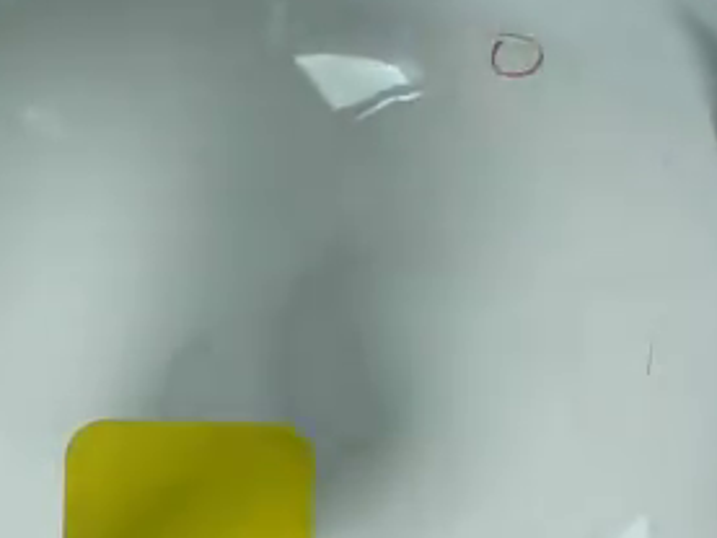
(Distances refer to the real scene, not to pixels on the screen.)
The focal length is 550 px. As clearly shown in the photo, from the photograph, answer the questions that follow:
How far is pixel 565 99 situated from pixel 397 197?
137 mm

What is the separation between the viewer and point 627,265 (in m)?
0.25

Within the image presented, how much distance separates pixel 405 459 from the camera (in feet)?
0.61

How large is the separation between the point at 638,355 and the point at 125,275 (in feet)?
0.75

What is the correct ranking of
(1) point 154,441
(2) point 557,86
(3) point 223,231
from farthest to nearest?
(2) point 557,86 → (3) point 223,231 → (1) point 154,441

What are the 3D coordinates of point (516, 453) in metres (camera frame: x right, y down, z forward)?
(0.065, 0.067, 0.201)

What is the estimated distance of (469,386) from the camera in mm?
202

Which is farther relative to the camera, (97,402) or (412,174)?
(412,174)

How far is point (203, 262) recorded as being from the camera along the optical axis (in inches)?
7.23

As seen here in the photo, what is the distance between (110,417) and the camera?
0.514 feet

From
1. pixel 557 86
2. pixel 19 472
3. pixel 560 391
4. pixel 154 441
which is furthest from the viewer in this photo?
pixel 557 86

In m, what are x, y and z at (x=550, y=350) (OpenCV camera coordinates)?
(0.082, 0.029, 0.221)

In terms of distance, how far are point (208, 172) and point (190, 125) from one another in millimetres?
22

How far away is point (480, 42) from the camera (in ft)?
0.88

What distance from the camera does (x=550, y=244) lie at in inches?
9.37

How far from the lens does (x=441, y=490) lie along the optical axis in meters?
0.19

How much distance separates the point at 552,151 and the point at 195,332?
193 millimetres

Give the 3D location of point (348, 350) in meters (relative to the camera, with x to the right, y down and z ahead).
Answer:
(-0.004, 0.028, 0.190)

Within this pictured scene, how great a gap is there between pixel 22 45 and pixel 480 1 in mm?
236

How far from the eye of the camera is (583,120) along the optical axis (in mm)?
277

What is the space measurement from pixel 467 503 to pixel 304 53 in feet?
0.63

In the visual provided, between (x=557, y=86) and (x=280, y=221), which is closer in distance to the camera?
(x=280, y=221)

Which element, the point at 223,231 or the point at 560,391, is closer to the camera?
the point at 223,231
